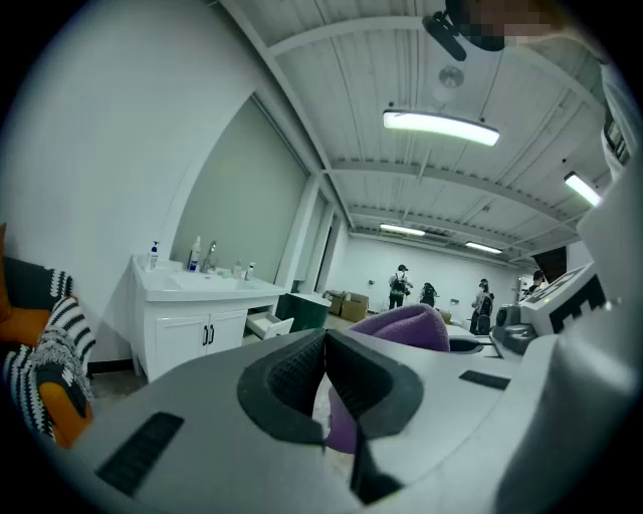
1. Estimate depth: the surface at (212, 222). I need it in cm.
It's 114.3cm away.
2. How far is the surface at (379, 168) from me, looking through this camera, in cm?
It's 208.8cm away.
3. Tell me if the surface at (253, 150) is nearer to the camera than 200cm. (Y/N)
Y.
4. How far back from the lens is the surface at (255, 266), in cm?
It's about 176.9cm away.
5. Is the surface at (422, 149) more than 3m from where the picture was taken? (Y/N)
N.
